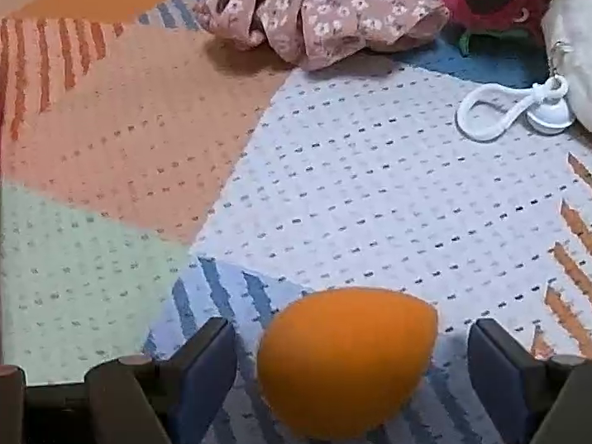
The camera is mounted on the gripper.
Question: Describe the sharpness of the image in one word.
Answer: Soft

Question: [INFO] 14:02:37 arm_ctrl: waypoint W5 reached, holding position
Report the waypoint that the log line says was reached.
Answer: The log line says waypoint W5 was reached.

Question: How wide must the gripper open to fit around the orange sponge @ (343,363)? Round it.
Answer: About 4 cm

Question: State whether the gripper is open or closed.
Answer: It is open.

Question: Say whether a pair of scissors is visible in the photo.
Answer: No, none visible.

